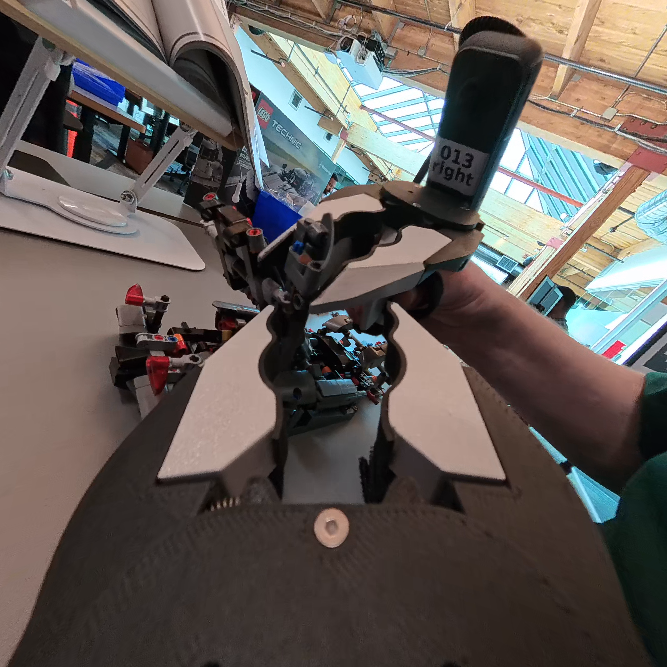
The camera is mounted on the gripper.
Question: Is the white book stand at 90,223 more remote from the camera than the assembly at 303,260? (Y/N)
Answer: Y

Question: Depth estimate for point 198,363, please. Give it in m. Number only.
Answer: 0.151

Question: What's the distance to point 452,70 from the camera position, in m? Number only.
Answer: 0.161

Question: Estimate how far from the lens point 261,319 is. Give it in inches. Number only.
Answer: 4.5

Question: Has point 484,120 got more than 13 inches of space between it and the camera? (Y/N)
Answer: N

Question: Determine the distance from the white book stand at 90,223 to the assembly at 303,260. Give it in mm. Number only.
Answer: 324

